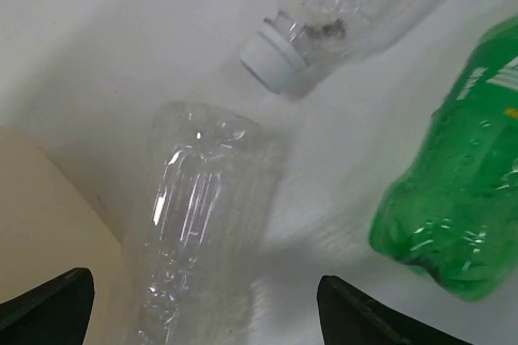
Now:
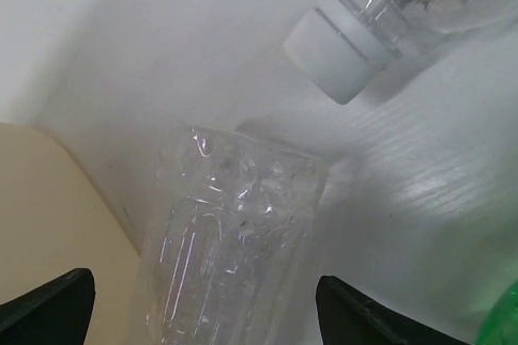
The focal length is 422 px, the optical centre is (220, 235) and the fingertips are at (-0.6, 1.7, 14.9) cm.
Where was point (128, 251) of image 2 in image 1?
[111, 243]
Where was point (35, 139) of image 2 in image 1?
[21, 140]
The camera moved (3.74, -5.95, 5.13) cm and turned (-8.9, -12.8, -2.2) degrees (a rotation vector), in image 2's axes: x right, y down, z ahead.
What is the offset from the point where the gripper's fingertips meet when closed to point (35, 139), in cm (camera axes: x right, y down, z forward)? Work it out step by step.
Same point in image 1: (21, 140)
Lens distortion: small
With the camera's turn undone = (21, 140) rotated by (8.9, 12.8, 2.2) degrees = (125, 72)
Disparity in x = 125 - 35 = 90 px
Pixels from centre = 125 - 220 = -95 px
Depth = (focal length × move right - pixels from centre × move ahead) / disparity = (422 × 3.74 - (-95) × 5.13) / 90 = (1578.28 - (-487.35)) / 90 = 2065.63 / 90 = 23.0 cm
Right of the camera = (x - centre x) × depth / focal length = (35 - 220) × 23.0 / 422 = -10.1 cm
Down from the camera = (y - centre y) × depth / focal length = (139 - 235) × 23.0 / 422 = -5.2 cm
Offset = (right, down, depth) - fingertips = (-10.1, -5.2, 23.0) - (-0.6, 1.7, 14.9) = (-9.5, -6.9, 8.1) cm
Would the fingertips close on that exact spot? no
